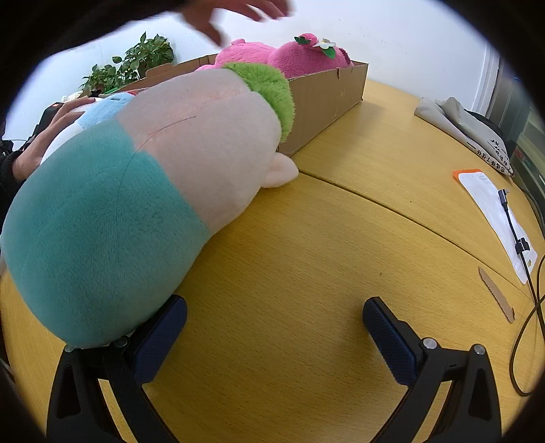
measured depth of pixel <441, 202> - 168 mm
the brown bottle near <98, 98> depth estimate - Not visible
